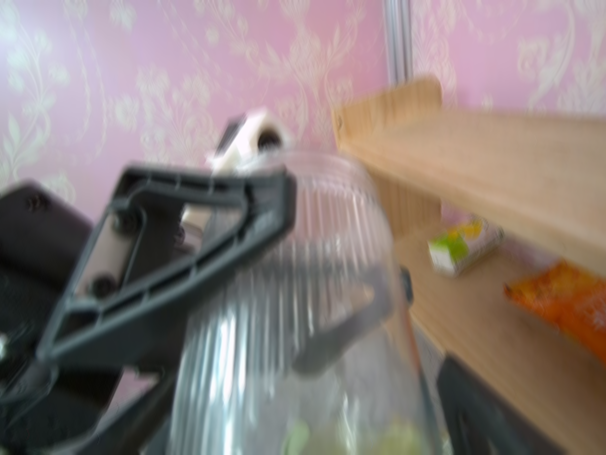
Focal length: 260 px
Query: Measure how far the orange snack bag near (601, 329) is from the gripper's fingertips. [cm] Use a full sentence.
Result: The distance separating the orange snack bag near (601, 329) from the fingertips is 34.7 cm.
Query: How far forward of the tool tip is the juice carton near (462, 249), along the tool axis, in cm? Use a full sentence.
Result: The gripper's remaining advance to be level with the juice carton near (462, 249) is 28.5 cm.
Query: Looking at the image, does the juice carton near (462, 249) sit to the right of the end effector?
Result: yes
